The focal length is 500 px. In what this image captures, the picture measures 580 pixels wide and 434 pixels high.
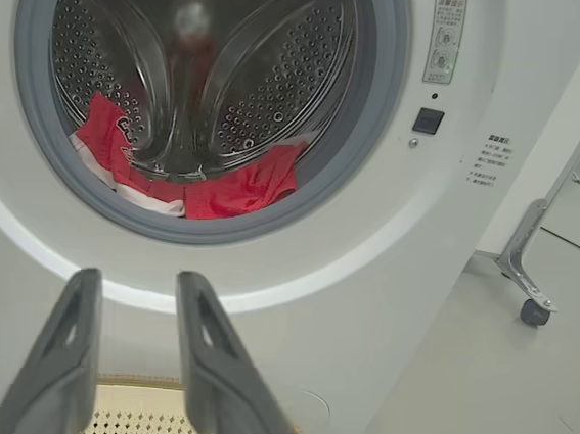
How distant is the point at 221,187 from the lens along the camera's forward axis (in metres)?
0.499

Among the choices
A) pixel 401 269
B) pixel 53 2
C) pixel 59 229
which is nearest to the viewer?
pixel 53 2

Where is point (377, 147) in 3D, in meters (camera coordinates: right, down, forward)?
(0.071, -0.058, 0.461)

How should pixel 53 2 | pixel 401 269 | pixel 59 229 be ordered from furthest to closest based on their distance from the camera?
1. pixel 401 269
2. pixel 59 229
3. pixel 53 2

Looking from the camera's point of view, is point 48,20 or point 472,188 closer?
point 48,20

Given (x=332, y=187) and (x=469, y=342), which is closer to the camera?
(x=332, y=187)

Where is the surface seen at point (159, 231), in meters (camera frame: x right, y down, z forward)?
(-0.116, 0.013, 0.444)

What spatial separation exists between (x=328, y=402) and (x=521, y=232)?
0.821 metres

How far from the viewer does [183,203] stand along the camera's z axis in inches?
19.15

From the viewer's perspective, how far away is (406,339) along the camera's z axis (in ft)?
1.803

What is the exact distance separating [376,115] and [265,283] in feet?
0.599

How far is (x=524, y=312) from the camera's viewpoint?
119.8 cm

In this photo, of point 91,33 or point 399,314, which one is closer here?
point 91,33

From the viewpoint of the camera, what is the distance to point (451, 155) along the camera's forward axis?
471 mm

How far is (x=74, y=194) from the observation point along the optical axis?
40.6cm

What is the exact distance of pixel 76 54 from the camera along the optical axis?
0.383 m

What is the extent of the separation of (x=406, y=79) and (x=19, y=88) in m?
0.306

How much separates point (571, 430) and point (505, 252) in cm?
41.3

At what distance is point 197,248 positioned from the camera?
1.525 feet

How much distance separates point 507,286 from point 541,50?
38.33 inches

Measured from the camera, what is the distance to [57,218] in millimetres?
411

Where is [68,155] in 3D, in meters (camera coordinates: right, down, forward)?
(-0.182, -0.053, 0.392)

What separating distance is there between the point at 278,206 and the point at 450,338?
739 mm
